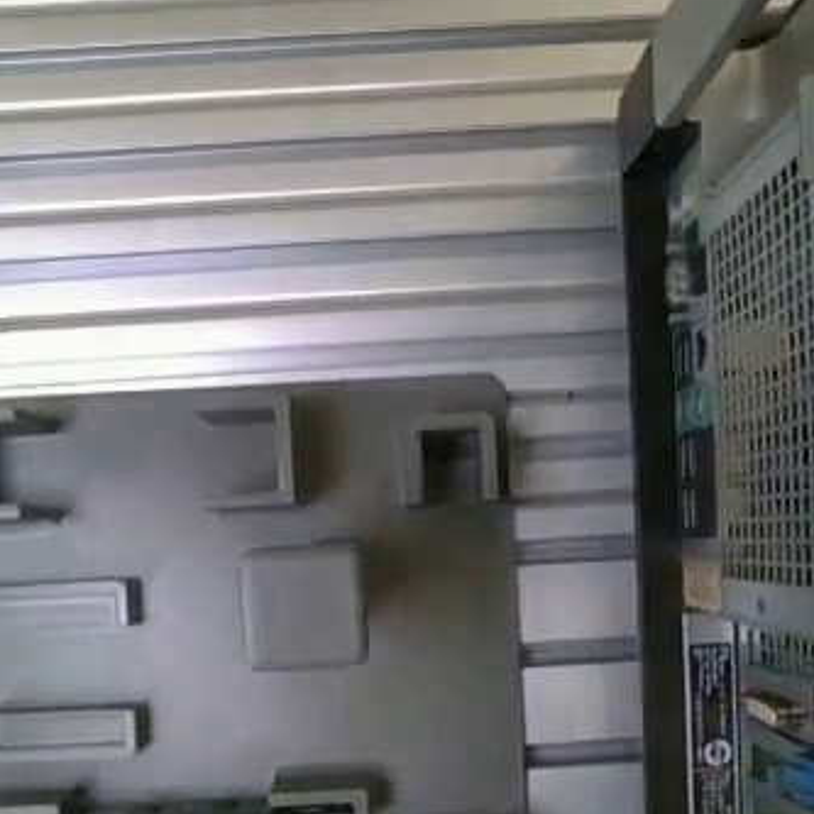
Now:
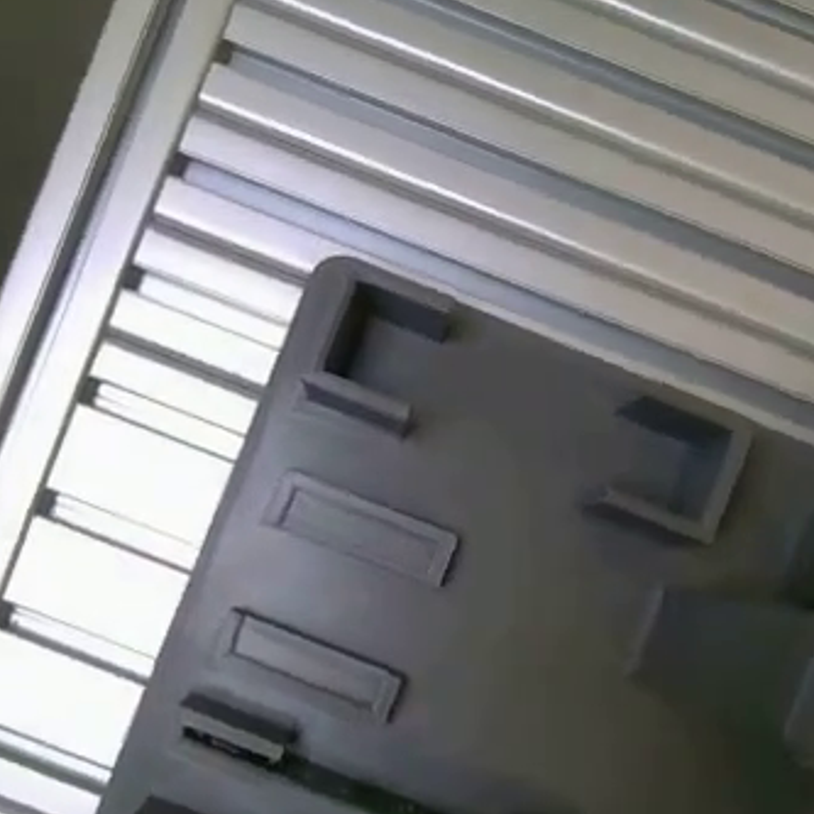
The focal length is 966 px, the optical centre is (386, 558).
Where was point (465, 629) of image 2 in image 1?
[172, 647]
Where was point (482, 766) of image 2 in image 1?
[236, 747]
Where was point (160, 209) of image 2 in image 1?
out of view
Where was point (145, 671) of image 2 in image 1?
out of view
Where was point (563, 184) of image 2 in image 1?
[99, 263]
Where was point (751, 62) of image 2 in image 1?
[203, 98]
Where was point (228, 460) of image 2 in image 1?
out of view
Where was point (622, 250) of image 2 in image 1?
[168, 293]
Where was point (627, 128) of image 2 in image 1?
[129, 196]
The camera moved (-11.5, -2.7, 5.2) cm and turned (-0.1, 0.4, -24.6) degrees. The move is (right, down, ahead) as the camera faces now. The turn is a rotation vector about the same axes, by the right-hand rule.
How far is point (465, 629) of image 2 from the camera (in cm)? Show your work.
Same point in image 1: (172, 647)
Lens distortion: small
Corrected for the turn = (172, 647) rotated by (0.1, -0.4, 24.6) degrees = (148, 547)
Parallax in x = 148 - 465 = -317 px
Pixels from centre = 148 - 386 = -238 px
Depth = (focal length × move right - pixels from centre × move ahead) / parallax = (966 × (-11.5) - (-238) × 5.2) / (-317) = (-11109 - (-1237.6)) / (-317) = -9871.4 / (-317) = 31.1 cm
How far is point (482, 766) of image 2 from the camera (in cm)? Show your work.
Same point in image 1: (236, 747)
Lens distortion: small
Corrected for the turn = (236, 747) rotated by (0.1, -0.4, 24.6) degrees = (165, 664)
Parallax in x = 165 - 482 = -317 px
Pixels from centre = 165 - 386 = -221 px
Depth = (focal length × move right - pixels from centre × move ahead) / parallax = (966 × (-11.5) - (-221) × 5.2) / (-317) = (-11109 - (-1149.2)) / (-317) = -9959.8 / (-317) = 31.4 cm
